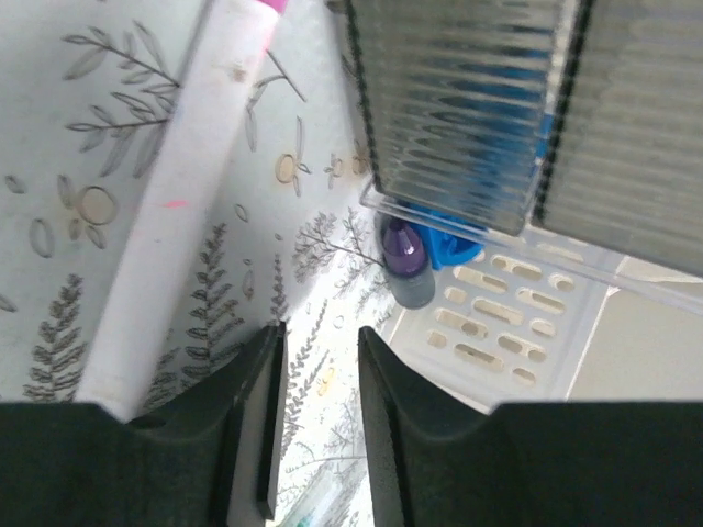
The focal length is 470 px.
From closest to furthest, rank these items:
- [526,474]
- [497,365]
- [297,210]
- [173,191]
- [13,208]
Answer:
[526,474] → [13,208] → [173,191] → [297,210] → [497,365]

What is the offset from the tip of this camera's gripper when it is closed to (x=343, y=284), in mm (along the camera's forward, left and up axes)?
(37, -7, 12)

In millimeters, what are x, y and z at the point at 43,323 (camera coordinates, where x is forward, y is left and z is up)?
(81, 55, -11)

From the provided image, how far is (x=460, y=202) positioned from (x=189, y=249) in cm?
8.4

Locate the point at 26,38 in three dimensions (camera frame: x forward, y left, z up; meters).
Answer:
(0.065, 0.046, 0.032)

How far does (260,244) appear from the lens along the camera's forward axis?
130 millimetres

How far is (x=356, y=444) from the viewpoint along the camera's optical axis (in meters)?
0.277

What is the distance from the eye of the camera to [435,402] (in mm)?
83

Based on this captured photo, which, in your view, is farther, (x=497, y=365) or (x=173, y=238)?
(x=497, y=365)

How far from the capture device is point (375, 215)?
190 mm

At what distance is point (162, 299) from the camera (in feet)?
0.341

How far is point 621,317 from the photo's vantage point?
0.304 m

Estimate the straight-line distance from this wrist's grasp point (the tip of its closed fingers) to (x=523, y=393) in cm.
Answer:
12.1

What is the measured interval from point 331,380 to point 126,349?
12.1cm

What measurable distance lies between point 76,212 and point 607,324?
31.2 centimetres

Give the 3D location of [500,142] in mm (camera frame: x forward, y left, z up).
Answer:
(126, -39, 32)

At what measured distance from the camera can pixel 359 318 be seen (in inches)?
8.40

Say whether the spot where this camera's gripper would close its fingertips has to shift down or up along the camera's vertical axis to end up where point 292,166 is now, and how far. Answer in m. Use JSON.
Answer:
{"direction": "up", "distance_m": 0.047}

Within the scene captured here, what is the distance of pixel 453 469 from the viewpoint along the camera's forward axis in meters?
0.046

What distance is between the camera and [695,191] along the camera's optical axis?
0.115 meters

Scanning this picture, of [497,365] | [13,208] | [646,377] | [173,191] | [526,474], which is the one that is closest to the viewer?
[526,474]

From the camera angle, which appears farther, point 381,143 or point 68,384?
point 381,143

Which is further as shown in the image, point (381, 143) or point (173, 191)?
point (381, 143)

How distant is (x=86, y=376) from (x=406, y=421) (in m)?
0.066

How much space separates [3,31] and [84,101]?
1.4 cm

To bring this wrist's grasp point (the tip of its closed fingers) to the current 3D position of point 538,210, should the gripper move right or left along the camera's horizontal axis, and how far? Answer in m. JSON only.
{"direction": "right", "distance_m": 0.065}
